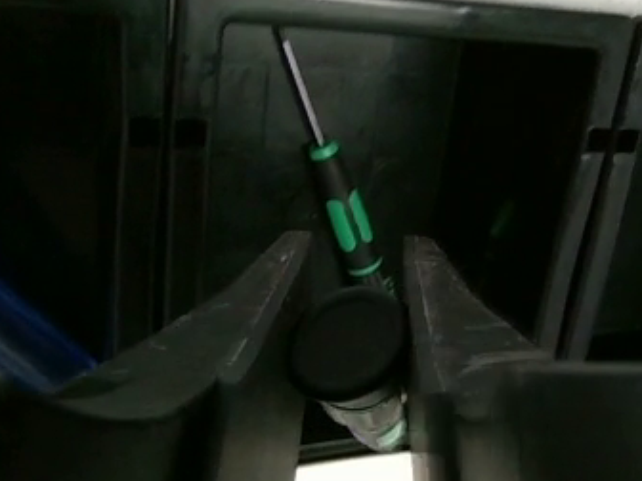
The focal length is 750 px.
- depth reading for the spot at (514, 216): 234mm
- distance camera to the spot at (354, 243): 270mm
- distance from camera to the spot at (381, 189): 278mm
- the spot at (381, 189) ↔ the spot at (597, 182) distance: 90mm
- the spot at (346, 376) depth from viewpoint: 110mm
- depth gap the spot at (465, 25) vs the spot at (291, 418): 47mm
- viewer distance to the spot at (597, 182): 208mm
